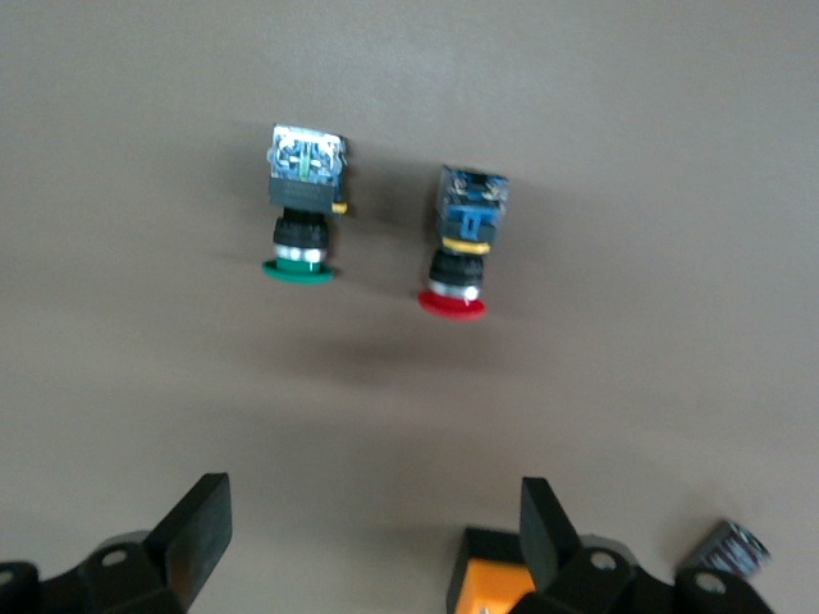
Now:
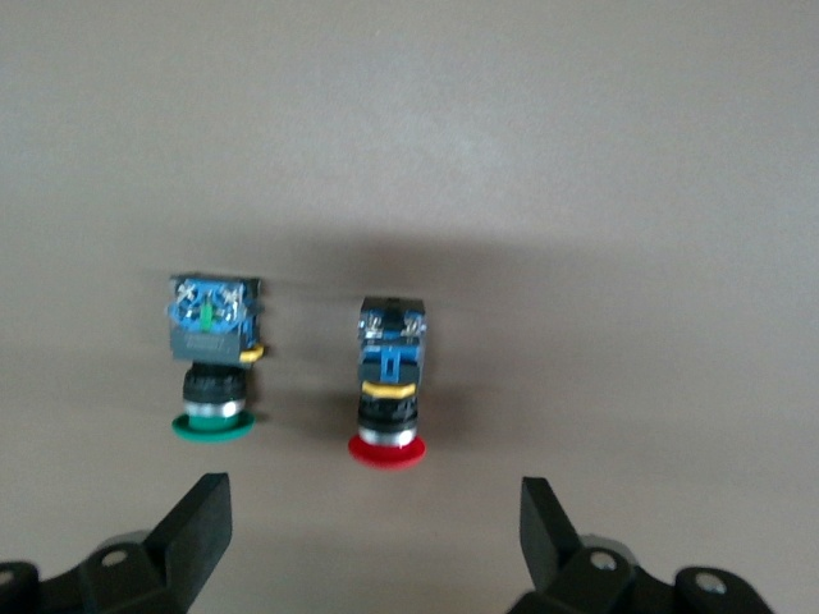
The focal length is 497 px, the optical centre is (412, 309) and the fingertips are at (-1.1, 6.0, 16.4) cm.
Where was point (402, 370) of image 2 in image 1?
[481, 229]
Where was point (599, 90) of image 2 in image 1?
out of view
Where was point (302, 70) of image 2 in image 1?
out of view
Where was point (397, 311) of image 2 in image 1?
[481, 175]
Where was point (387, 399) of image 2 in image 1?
[465, 254]
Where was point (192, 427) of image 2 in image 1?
[280, 268]
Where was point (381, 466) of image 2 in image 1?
[447, 315]
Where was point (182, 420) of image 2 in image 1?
[270, 263]
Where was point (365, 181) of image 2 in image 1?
[455, 51]
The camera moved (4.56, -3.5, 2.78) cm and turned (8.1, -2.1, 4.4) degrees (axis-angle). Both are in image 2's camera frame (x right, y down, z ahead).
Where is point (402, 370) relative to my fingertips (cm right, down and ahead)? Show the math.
Same point in image 1: (481, 229)
Lens distortion: small
Corrected for the turn = (481, 229) rotated by (-8.1, 2.1, -4.4) degrees = (495, 294)
Shift in x = 495 - 402 = 93 px
Pixels from centre = 495 - 412 = 83 px
Depth = (focal length * move right - pixels from centre * move ahead) / shift = (497 * 4.56 - 83 * 2.78) / 93 = (2266.32 - 230.74) / 93 = 2035.58 / 93 = 21.9 cm
Right of the camera = (x - centre x) * depth / focal length = (402 - 412) * 21.9 / 497 = -0.4 cm
Down from the camera = (y - centre y) * depth / focal length = (370 - 309) * 21.9 / 497 = 2.7 cm
From the fingertips = (right, down, depth) - fingertips = (-0.4, 2.7, 21.9) - (-1.1, 6.0, 16.4) = (0.7, -3.3, 5.5) cm
Would closing now pinch that exact spot? no
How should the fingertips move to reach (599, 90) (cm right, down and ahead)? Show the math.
Same point in image 1: out of view, so can't triangulate
Estimated depth: about 22.6 cm
Right of the camera: about 8.6 cm
Down from the camera: about -10.1 cm
From the fingertips = (right, down, depth) - fingertips = (8.6, -10.1, 22.6) - (-1.1, 6.0, 16.4) = (9.7, -16.1, 6.2) cm
Would closing now pinch that exact spot? no
